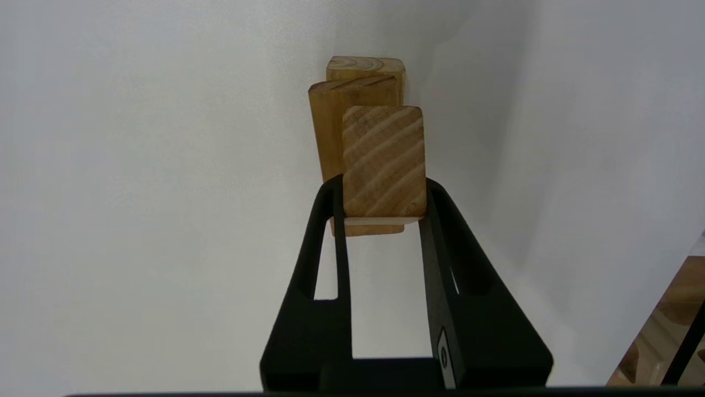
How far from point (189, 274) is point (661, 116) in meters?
0.264

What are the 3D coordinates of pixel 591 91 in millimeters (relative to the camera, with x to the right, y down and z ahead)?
(102, -49, 154)

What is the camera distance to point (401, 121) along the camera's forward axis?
104 mm

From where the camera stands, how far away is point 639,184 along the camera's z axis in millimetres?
176

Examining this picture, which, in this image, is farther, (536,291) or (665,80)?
(536,291)

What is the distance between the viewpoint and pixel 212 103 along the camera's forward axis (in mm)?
164

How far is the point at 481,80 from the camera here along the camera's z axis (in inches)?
6.05

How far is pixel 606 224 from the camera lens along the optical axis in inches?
7.44

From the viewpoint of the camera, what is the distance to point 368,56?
0.492 ft

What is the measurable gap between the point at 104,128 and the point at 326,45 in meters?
0.118

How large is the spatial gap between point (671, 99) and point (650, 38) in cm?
3.1

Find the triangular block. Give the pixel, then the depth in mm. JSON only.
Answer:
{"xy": [384, 159], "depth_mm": 104}

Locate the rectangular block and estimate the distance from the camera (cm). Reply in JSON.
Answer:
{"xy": [331, 127], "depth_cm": 11.1}

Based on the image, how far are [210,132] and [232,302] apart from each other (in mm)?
118

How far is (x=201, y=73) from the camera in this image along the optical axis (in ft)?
0.517

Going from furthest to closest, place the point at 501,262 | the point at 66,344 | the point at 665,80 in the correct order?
the point at 66,344 > the point at 501,262 > the point at 665,80

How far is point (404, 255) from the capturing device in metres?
0.206

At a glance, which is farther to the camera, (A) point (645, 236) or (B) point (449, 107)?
(A) point (645, 236)

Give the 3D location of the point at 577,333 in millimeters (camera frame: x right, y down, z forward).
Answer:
(146, 86, 233)
